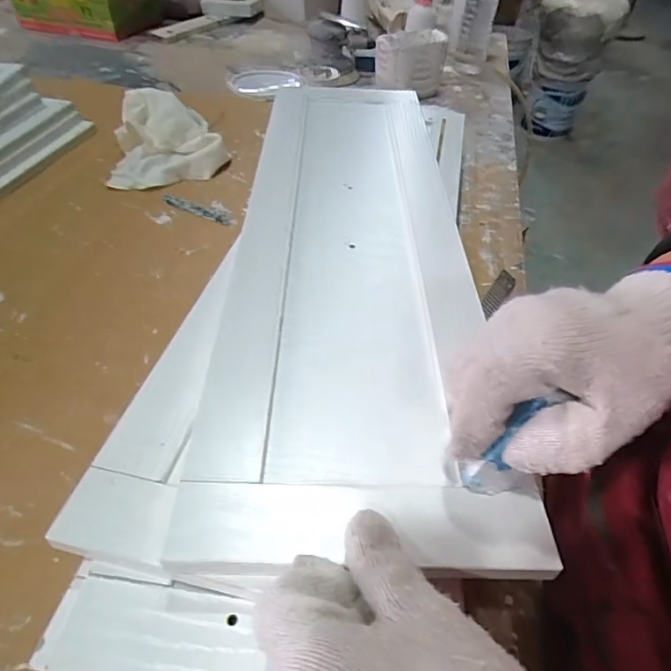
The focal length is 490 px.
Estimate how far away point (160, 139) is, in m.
0.61
